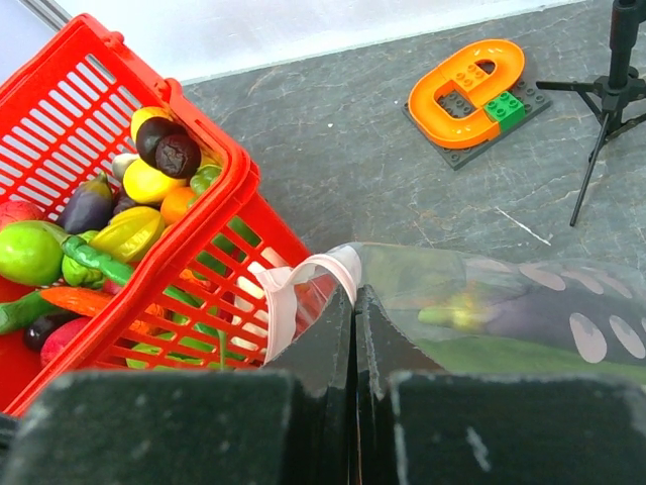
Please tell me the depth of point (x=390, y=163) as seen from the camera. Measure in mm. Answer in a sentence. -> The camera is separated from point (x=390, y=163) by 534 millimetres.
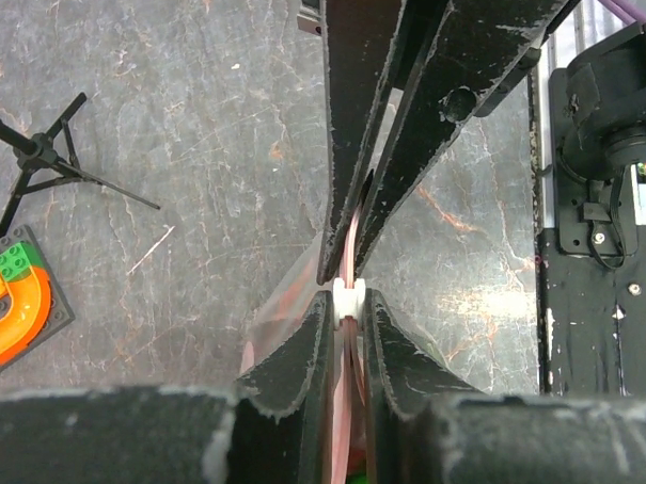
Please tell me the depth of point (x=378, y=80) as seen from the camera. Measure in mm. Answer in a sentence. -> The camera is separated from point (x=378, y=80) by 112 millimetres.
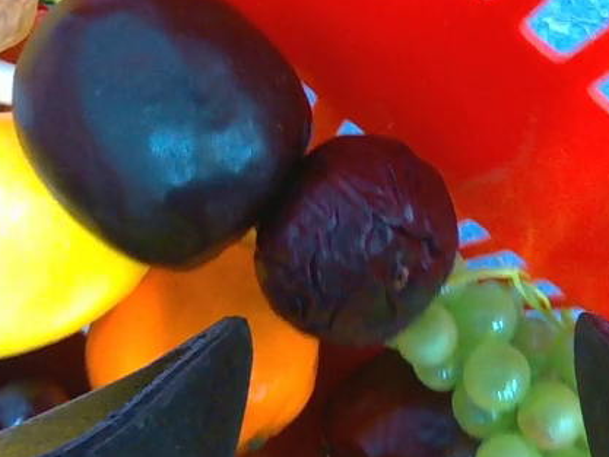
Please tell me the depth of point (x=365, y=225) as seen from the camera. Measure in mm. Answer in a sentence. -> The camera is separated from point (x=365, y=225) by 137 millimetres.
